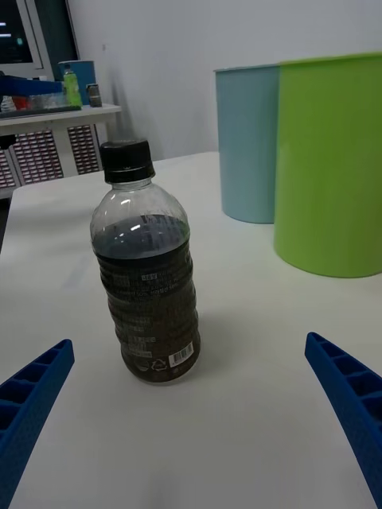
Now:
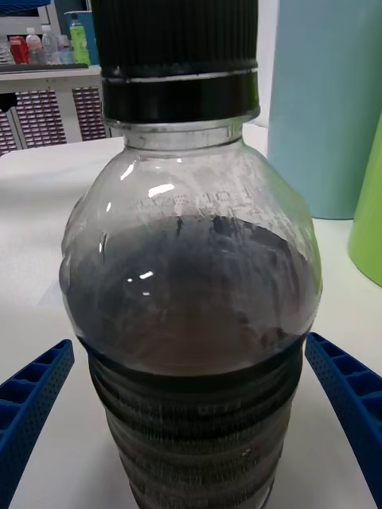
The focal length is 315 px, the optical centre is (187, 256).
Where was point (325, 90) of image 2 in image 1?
[245, 136]
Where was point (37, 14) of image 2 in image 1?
[31, 60]
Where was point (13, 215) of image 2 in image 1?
[30, 234]
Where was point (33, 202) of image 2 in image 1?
[44, 224]
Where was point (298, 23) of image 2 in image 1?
[222, 95]
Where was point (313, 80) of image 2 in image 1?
[236, 130]
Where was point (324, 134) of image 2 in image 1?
[249, 165]
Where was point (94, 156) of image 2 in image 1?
[89, 186]
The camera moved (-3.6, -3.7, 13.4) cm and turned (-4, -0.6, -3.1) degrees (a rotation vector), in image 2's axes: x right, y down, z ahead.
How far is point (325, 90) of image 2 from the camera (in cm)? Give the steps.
Match in image 1: (245, 136)
Lens distortion: too large to triangulate
Depth ≈ 29.6 cm
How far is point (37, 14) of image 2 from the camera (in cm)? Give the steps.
Match in image 1: (31, 60)
Lens distortion: too large to triangulate
Depth ≈ 290.0 cm
